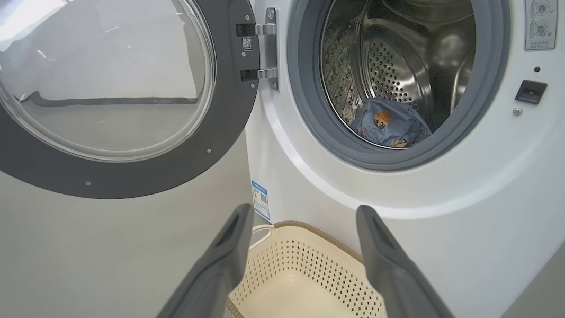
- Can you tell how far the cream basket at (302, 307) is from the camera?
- 500 mm
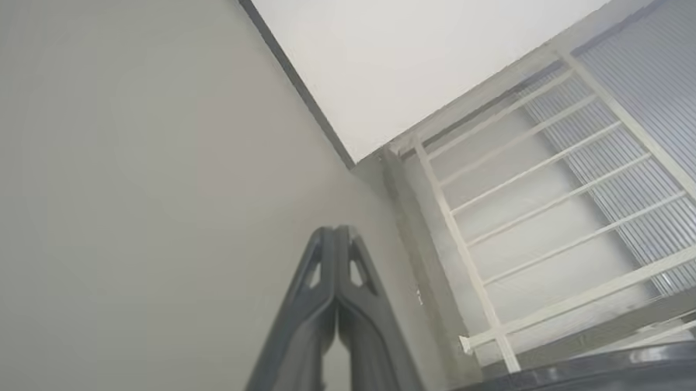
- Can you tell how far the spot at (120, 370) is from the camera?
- 500 mm
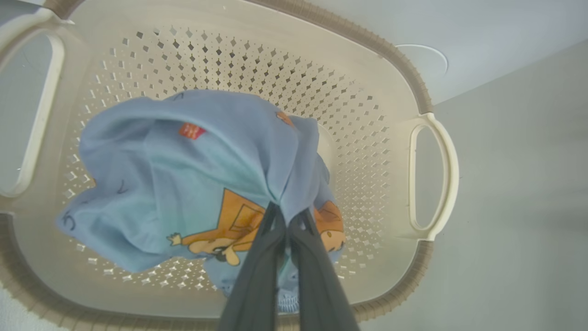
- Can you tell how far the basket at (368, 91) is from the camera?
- 209 mm
